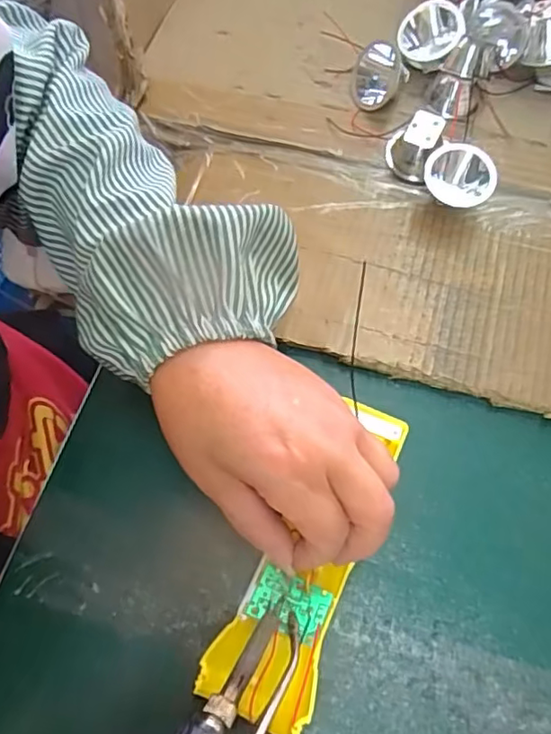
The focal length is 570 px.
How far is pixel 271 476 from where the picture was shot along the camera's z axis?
224 millimetres

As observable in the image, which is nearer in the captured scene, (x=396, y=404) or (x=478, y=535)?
(x=478, y=535)

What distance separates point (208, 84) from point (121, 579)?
0.344m

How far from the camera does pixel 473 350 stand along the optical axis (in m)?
0.338

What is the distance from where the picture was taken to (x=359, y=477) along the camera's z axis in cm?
23.5

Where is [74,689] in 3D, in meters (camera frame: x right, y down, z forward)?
(-0.096, 0.154, 0.273)

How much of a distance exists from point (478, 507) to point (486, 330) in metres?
0.105

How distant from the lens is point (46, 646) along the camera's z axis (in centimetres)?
28.3

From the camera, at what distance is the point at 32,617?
289 mm

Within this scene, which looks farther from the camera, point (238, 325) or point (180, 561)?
point (180, 561)

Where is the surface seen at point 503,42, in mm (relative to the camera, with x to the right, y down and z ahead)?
(166, -237, 418)

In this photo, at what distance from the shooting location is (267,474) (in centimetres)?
22.4

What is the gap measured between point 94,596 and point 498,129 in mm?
394

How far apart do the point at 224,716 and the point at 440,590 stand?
0.431 ft

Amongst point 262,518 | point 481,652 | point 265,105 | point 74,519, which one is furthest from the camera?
point 265,105

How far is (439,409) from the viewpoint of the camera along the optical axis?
13.19 inches

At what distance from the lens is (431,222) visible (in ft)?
1.249

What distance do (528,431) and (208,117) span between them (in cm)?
30.0

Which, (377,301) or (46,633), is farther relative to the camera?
(377,301)

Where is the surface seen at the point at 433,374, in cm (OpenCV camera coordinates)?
(9.2, 0.4, 33.3)

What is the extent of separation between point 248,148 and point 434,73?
0.144 m

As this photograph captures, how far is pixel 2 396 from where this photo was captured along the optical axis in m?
0.274

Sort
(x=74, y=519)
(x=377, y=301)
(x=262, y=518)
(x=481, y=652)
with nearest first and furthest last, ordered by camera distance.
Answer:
(x=262, y=518) < (x=481, y=652) < (x=74, y=519) < (x=377, y=301)
